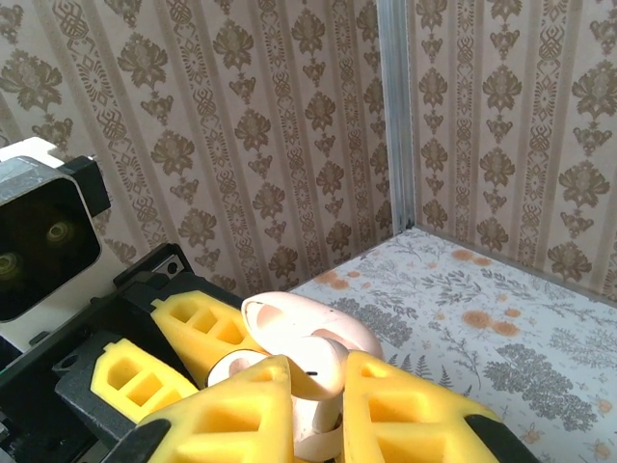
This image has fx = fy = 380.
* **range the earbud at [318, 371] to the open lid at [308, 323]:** 25mm
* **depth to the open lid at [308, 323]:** 110mm
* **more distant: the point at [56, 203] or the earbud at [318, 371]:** the point at [56, 203]
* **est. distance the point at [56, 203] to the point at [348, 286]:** 603mm
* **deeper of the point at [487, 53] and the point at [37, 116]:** the point at [487, 53]
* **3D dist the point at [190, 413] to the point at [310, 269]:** 763mm
